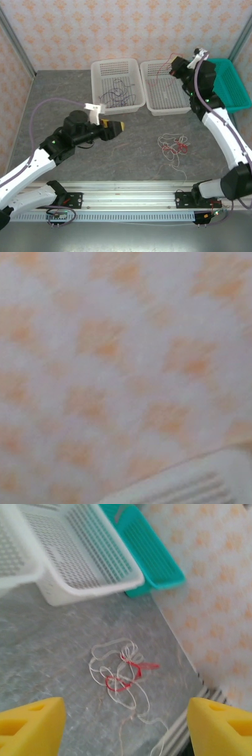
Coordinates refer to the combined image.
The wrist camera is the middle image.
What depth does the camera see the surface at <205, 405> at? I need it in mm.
~525 millimeters
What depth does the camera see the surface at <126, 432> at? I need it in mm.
~579 millimeters
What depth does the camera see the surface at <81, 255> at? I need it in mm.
~440 millimeters
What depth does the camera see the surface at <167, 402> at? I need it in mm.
~533 millimeters
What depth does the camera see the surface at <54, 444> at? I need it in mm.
~621 millimeters
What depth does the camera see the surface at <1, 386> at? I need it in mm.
~572 millimeters
